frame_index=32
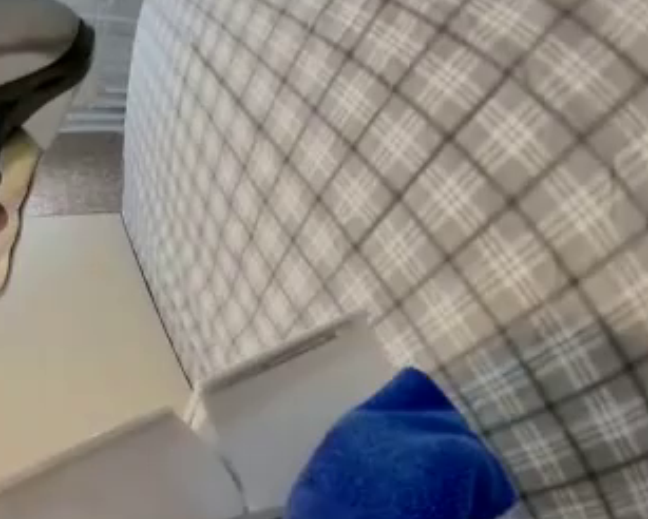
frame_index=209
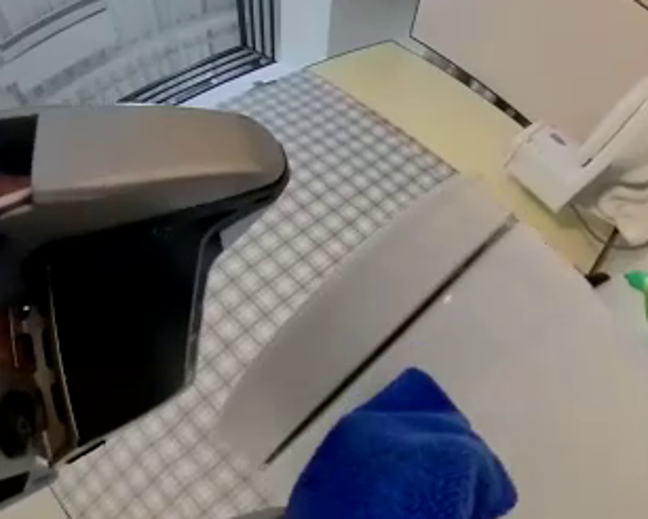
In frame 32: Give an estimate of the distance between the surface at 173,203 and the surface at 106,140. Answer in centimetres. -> 365.8 cm.
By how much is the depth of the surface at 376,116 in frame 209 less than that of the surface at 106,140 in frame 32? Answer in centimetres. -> 197.3 cm.
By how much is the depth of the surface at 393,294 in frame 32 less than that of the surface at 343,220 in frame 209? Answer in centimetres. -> 80.4 cm.
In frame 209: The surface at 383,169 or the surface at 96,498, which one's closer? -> The surface at 96,498.
